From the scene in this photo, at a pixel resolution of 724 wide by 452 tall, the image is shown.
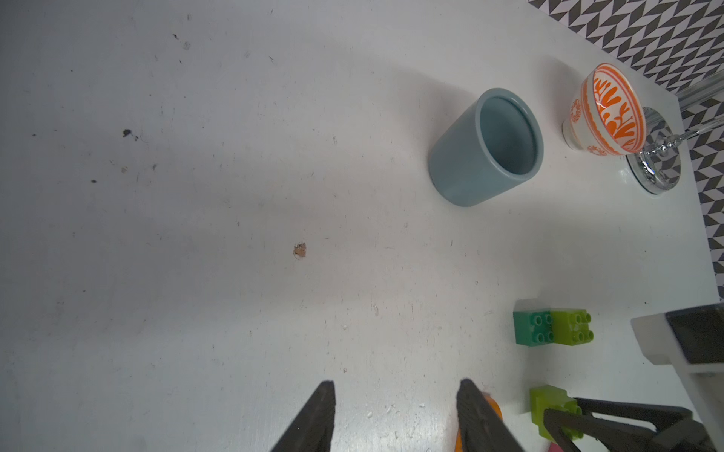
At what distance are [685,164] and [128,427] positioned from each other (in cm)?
90.4

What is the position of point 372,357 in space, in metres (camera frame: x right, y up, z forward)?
(-0.010, -0.088, 0.210)

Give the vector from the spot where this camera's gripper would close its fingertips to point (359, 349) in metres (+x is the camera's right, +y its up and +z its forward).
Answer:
(-0.021, -0.031, 0.111)

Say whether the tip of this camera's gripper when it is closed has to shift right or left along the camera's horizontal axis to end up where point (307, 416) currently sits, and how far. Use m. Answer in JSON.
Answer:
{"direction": "left", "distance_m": 0.022}

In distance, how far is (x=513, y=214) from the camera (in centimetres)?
30.2

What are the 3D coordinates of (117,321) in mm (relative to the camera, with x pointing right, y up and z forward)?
(-163, -44, 153)

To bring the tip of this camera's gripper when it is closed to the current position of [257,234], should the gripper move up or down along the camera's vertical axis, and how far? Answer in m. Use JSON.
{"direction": "up", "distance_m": 0.056}

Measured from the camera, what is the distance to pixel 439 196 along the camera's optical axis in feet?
0.86

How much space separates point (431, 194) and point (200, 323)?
0.716 ft

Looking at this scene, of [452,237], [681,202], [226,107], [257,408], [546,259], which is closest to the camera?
[257,408]

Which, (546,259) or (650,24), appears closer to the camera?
(546,259)

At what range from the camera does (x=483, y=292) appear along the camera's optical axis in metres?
0.27

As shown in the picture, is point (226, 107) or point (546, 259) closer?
point (226, 107)

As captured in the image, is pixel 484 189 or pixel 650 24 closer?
pixel 484 189

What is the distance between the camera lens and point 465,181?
22.7 cm

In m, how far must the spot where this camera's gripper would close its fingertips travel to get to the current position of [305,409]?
0.03

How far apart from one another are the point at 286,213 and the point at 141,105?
11.6 centimetres

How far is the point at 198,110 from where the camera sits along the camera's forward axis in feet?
0.62

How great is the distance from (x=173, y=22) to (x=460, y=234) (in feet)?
0.96

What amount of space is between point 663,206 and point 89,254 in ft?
2.46

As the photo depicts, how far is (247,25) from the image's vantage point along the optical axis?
0.21m

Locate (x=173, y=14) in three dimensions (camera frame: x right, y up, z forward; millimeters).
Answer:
(-162, 164, 194)

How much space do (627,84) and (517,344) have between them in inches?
14.70

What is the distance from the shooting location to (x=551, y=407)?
0.795ft

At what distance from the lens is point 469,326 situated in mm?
252

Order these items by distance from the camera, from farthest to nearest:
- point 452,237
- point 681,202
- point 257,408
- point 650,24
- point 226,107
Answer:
point 681,202 → point 650,24 → point 452,237 → point 226,107 → point 257,408

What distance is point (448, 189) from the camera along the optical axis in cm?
24.8
